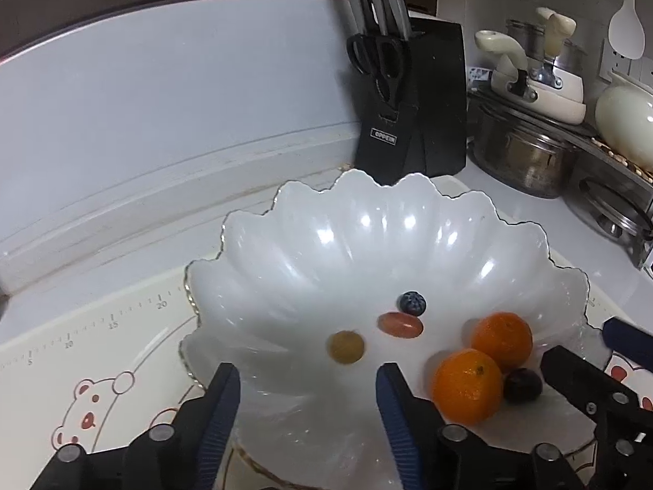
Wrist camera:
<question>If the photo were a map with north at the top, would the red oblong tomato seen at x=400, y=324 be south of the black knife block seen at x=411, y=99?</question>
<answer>yes</answer>
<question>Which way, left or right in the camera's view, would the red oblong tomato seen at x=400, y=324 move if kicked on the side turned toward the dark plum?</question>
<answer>left</answer>
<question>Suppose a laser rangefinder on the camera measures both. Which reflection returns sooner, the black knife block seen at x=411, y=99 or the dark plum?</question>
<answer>the dark plum</answer>
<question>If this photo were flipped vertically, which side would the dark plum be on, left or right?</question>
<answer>right</answer>
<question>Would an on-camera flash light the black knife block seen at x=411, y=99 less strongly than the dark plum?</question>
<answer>yes</answer>
